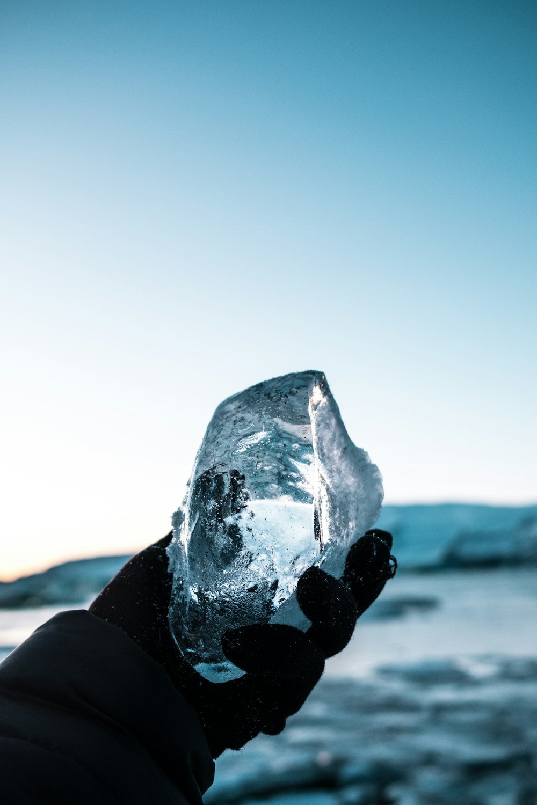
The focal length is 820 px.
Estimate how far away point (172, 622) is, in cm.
40.2
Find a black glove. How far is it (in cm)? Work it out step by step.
Location: (251, 645)
Opposite edges: (89, 611), (374, 599)
Size in the image = √((374 - 89)² + (611 - 599)²) = 285 px
Physical size ≈ 13.2 cm
Depth = focal length · physical size / size in the image = 820 · 13.2 / 285 = 38.0 cm
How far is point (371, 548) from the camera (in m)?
0.42
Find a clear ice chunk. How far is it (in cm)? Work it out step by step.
Location: (265, 513)
Opposite edges: (195, 666), (325, 378)
Size in the image = √((325 - 195)² + (666 - 378)²) = 316 px
Physical size ≈ 15.7 cm
Depth = focal length · physical size / size in the image = 820 · 15.7 / 316 = 40.7 cm
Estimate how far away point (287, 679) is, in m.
0.37
